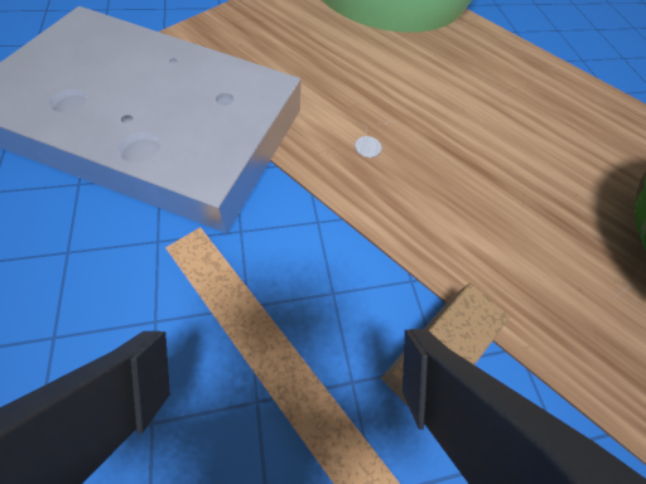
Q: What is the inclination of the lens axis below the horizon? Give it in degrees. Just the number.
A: 62
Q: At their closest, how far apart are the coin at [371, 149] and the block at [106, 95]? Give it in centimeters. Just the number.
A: 4.8
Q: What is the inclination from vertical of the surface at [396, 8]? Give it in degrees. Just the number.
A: 13
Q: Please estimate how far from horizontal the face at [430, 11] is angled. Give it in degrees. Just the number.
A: 76
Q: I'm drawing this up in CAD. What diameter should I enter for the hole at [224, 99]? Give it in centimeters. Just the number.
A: 1.1
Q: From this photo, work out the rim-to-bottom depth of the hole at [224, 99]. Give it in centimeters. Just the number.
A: 0.7
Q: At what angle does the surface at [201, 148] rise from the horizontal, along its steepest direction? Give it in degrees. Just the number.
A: 0
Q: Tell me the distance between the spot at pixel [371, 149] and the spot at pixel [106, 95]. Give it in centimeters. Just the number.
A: 16.9
